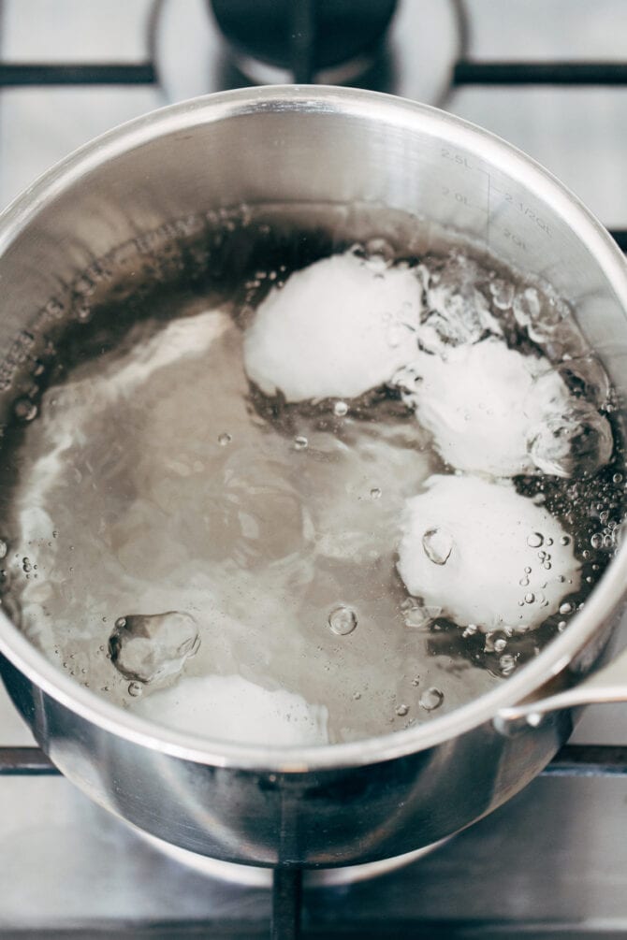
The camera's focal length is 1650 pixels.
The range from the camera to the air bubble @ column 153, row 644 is 46.6 cm.
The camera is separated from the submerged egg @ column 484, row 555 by 48.3 cm.
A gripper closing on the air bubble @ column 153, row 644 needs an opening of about 2.6 cm.
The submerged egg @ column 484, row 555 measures 4.1 cm across.
